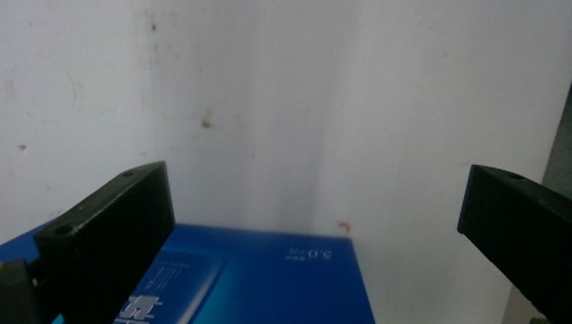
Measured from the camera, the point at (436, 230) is 9.3 inches away.
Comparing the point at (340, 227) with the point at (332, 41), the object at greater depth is the point at (340, 227).
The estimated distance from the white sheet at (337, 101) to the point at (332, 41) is 1.6 inches.
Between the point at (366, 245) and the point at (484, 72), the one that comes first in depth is the point at (484, 72).
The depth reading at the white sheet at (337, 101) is 8.4 inches.
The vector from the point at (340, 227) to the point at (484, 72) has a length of 6.1 inches.
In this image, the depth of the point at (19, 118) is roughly 9.0 inches.
